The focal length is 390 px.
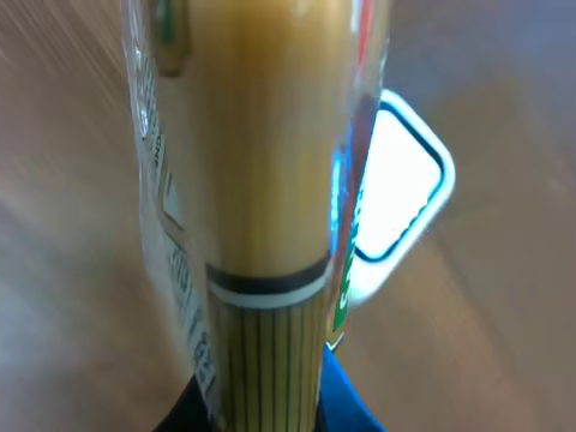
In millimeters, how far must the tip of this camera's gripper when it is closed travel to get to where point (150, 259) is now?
159

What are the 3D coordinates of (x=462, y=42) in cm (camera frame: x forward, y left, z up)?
(26.1, -11.5, 11.5)

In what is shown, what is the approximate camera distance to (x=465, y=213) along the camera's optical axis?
33.1cm

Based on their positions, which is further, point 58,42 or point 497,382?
point 497,382

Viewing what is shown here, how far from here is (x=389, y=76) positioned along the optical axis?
31.0cm

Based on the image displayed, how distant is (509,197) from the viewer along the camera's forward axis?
0.969 feet

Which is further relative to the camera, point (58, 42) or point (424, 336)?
point (424, 336)

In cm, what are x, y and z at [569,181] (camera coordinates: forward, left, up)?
(26.1, -18.4, 2.2)

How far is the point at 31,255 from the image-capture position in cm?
20.2

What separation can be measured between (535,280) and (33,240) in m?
0.36

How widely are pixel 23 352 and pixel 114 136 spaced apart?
5.13 inches

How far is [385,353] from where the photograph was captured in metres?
0.30

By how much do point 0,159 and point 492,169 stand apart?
1.054 ft

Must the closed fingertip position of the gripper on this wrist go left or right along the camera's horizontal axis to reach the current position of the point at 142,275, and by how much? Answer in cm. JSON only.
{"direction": "left", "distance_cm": 8.2}

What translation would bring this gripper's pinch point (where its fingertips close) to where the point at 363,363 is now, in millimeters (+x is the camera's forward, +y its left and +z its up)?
(196, -60, -75)

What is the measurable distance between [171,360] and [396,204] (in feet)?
0.53

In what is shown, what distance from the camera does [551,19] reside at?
0.22m

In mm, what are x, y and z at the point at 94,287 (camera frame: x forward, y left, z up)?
(214, 109, -40)

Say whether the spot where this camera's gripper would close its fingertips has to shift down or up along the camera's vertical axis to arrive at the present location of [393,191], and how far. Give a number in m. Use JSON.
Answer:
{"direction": "up", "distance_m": 0.049}

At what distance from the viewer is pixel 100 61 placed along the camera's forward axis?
0.24 m

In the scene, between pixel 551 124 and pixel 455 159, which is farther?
pixel 455 159

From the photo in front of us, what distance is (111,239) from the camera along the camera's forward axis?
0.22 metres

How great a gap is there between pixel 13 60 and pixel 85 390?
0.19 meters

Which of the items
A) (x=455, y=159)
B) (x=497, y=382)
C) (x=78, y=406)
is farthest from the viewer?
(x=497, y=382)

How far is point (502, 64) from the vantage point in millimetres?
251

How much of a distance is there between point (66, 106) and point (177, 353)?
0.16m

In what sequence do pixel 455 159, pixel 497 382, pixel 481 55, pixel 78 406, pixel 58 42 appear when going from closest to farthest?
pixel 78 406
pixel 58 42
pixel 481 55
pixel 455 159
pixel 497 382
